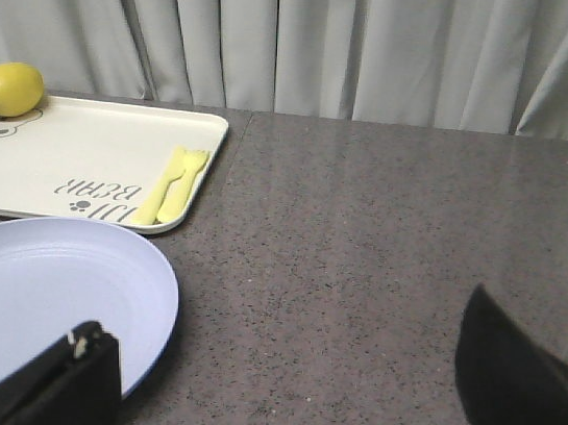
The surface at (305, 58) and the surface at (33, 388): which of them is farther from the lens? surface at (305, 58)
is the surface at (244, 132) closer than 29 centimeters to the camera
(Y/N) N.
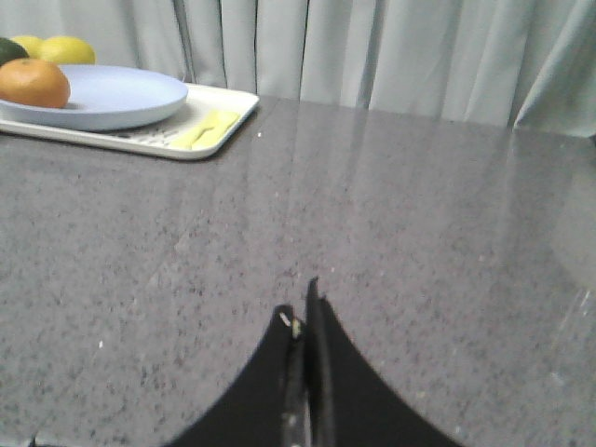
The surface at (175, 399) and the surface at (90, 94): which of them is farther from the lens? surface at (90, 94)
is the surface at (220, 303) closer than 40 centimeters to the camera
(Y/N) Y.
